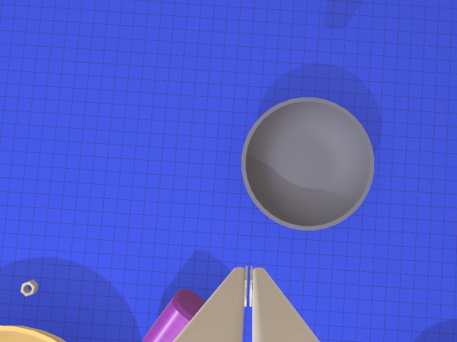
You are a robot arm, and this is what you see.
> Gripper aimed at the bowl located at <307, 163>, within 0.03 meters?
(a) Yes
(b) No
(b) No
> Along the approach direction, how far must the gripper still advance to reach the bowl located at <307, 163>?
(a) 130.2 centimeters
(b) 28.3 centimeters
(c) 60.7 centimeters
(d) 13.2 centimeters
(d) 13.2 centimeters
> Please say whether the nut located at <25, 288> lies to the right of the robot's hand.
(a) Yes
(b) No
(b) No
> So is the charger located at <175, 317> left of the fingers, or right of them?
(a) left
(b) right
(a) left
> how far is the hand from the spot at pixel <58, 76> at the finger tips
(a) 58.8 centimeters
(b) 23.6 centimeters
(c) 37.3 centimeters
(b) 23.6 centimeters
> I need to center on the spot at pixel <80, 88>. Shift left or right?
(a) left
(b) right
(a) left
